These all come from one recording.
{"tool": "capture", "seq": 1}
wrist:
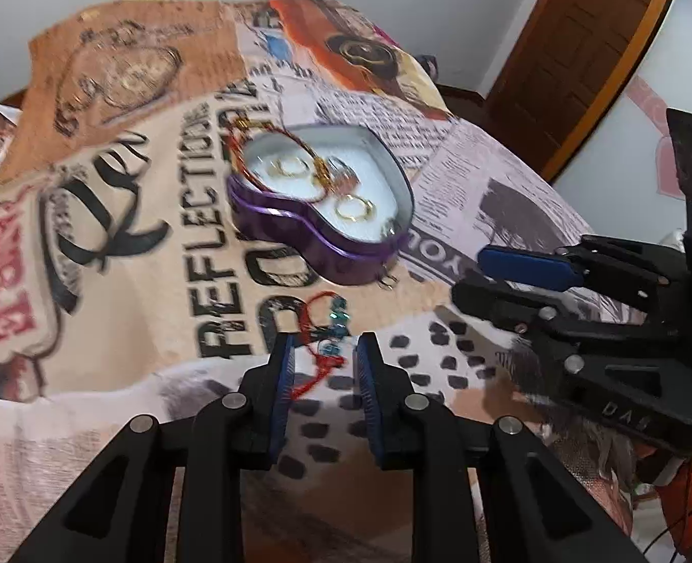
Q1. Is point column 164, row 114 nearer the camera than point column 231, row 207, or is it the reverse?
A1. Point column 231, row 207.

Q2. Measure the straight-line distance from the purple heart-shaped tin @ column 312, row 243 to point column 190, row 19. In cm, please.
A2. roughly 56.4 centimetres

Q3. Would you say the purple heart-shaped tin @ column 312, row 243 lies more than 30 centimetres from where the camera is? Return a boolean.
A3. false

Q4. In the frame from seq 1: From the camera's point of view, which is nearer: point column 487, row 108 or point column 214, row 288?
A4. Going with point column 214, row 288.

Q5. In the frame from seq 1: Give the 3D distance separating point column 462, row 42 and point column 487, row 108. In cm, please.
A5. My estimate is 53.6 centimetres.

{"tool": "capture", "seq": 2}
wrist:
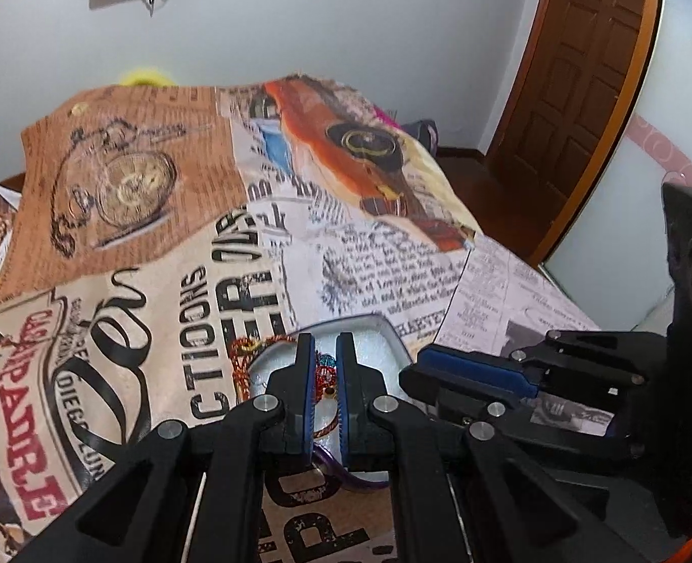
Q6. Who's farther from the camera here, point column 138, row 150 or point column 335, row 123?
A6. Farther: point column 335, row 123

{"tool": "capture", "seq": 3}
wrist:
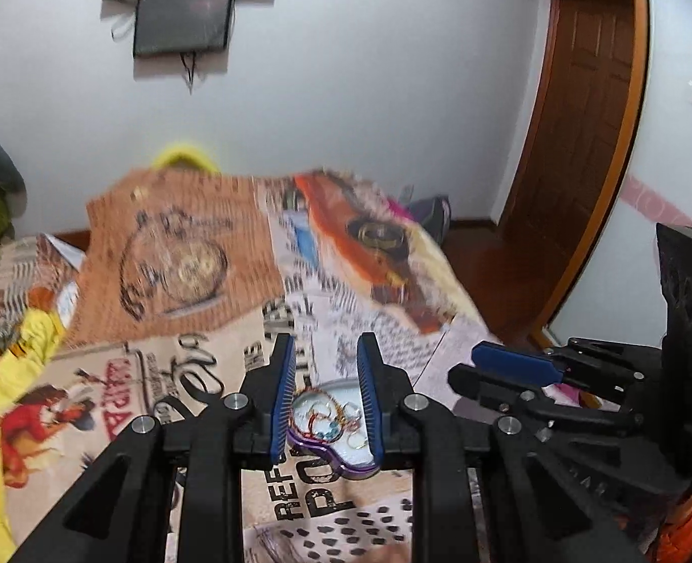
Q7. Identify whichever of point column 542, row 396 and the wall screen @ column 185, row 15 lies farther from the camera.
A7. That's the wall screen @ column 185, row 15.

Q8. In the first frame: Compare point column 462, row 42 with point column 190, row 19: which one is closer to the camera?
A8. Point column 190, row 19.

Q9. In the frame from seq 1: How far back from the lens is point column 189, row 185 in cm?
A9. 16.4 centimetres or so.

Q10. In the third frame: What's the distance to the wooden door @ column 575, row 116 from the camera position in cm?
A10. I'd estimate 129.4 centimetres.

